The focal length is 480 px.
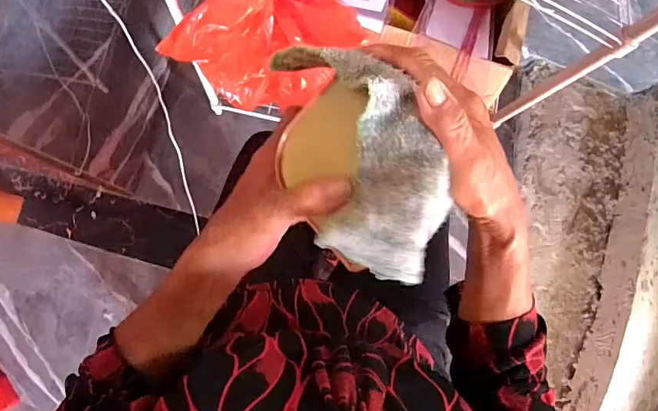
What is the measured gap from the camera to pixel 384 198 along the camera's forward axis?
0.269 metres

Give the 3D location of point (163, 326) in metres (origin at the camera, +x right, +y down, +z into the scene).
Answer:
(-0.125, 0.092, 0.339)

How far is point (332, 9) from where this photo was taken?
51.5cm

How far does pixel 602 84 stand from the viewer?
1.261 meters

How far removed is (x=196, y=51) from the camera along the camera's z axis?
0.499m

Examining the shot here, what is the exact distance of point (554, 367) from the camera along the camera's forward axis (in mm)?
1159

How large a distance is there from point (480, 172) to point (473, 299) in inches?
5.34

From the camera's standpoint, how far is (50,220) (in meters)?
1.102

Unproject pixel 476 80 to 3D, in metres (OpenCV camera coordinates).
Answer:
(0.182, -0.151, 0.550)

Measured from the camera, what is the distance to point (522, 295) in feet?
1.130

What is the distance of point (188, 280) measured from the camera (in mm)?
326

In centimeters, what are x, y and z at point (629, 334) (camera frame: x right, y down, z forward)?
(79.1, 32.2, 102.5)

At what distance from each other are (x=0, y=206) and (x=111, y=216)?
49.2 centimetres

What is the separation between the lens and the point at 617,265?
1118mm

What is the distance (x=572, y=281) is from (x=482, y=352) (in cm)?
96.8
